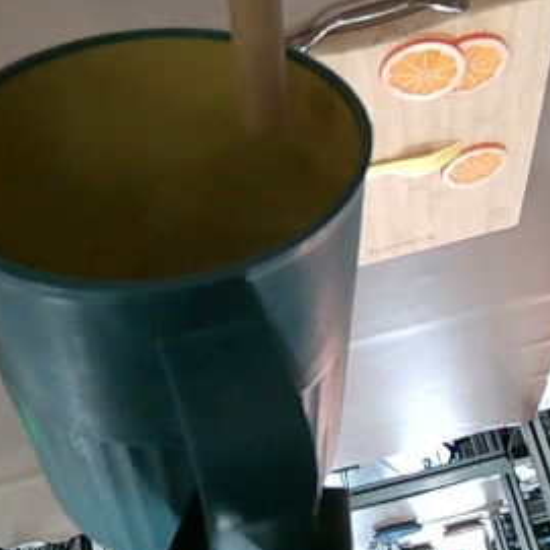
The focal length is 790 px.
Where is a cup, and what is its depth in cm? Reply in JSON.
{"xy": [155, 256], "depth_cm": 17.9}
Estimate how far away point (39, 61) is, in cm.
15.5
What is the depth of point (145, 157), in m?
0.171
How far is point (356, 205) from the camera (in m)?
0.135
